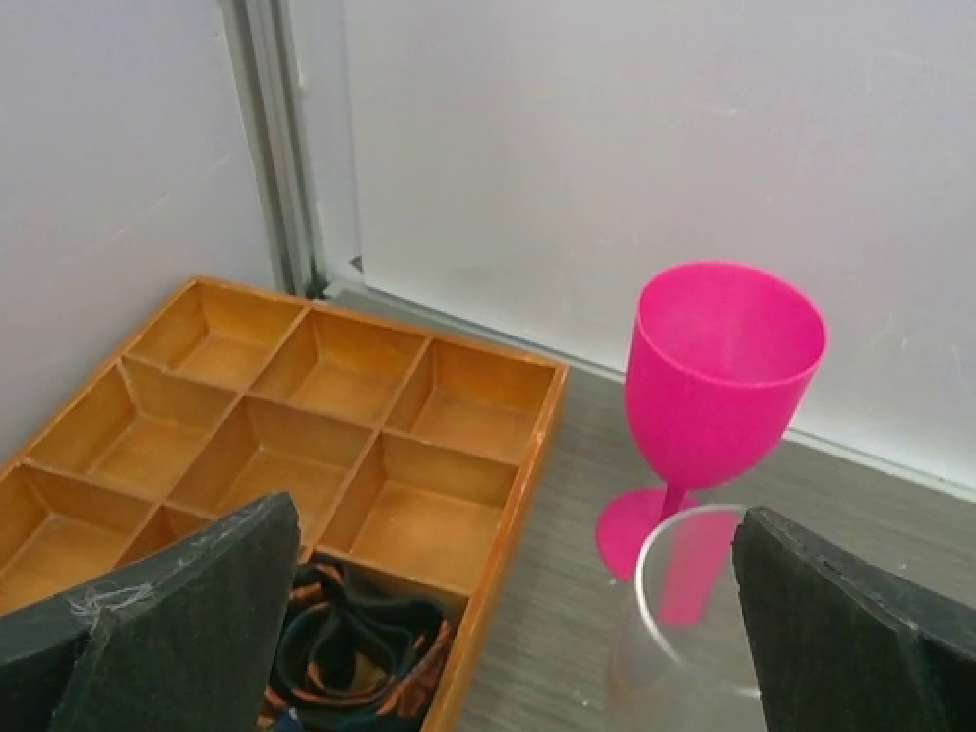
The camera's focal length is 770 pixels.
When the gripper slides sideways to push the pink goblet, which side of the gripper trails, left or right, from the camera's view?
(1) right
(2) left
2
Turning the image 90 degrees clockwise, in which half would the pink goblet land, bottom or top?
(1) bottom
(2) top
1
